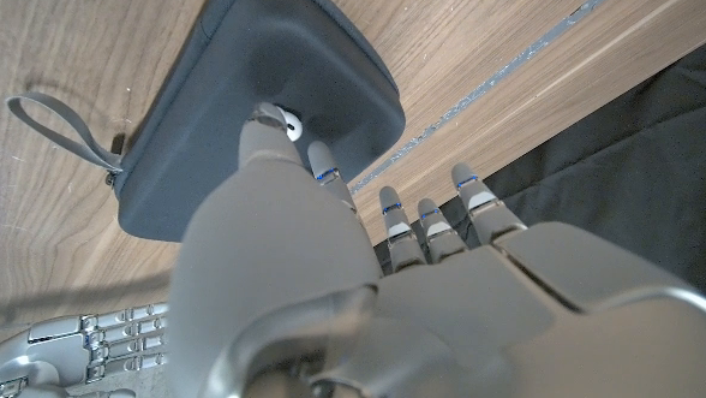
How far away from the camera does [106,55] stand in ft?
0.606

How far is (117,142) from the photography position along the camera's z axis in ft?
0.782

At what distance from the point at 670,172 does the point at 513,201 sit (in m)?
0.211

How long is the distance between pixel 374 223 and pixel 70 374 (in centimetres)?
49.4

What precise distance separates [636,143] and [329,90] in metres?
0.550

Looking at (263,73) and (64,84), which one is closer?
(263,73)

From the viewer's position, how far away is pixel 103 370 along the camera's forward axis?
365 mm

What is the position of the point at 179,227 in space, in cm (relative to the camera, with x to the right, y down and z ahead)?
(-15.1, 2.3, 23.5)

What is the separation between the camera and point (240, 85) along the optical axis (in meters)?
0.148

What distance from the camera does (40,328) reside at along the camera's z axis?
13.74 inches

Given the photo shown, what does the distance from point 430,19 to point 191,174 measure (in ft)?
0.741

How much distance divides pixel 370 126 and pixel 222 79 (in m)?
0.104

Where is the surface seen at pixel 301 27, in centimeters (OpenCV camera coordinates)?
(-2.7, -8.3, 14.2)

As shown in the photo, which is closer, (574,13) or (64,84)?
(64,84)

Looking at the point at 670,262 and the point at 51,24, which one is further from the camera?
the point at 670,262

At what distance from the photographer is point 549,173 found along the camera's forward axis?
0.500 metres

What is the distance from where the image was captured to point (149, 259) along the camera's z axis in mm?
405

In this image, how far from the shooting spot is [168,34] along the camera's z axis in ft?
0.605

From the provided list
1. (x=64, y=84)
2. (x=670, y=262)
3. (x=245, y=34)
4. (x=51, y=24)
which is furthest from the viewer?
(x=670, y=262)

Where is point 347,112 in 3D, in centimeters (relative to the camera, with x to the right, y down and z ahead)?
(-0.4, -5.5, 18.7)

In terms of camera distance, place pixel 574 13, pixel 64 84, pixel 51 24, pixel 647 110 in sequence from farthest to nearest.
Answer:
pixel 647 110
pixel 574 13
pixel 64 84
pixel 51 24

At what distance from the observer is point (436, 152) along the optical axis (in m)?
0.411

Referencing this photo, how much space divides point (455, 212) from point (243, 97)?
21.21 inches
